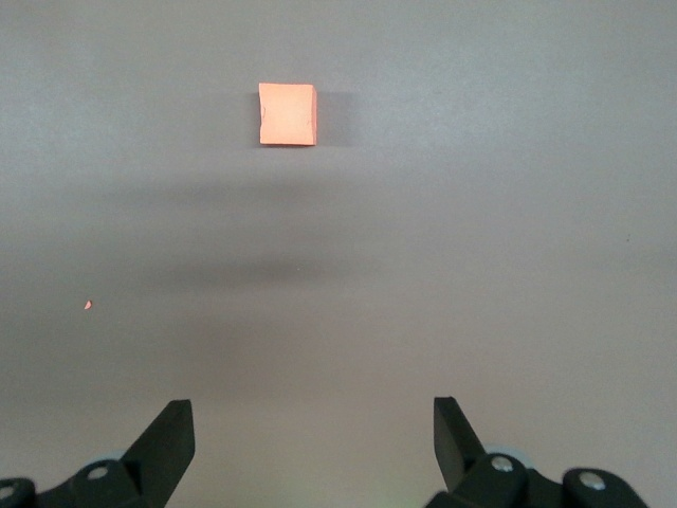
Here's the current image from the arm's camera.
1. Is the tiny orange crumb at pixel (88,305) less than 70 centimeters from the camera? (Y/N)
Y
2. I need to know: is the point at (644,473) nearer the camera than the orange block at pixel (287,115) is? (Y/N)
N
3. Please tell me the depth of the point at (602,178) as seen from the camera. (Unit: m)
about 0.507 meters
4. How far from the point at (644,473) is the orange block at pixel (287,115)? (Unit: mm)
about 725 millimeters
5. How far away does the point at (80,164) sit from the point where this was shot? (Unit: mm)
about 519 millimeters
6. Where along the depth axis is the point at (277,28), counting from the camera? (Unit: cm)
about 47.5 centimeters
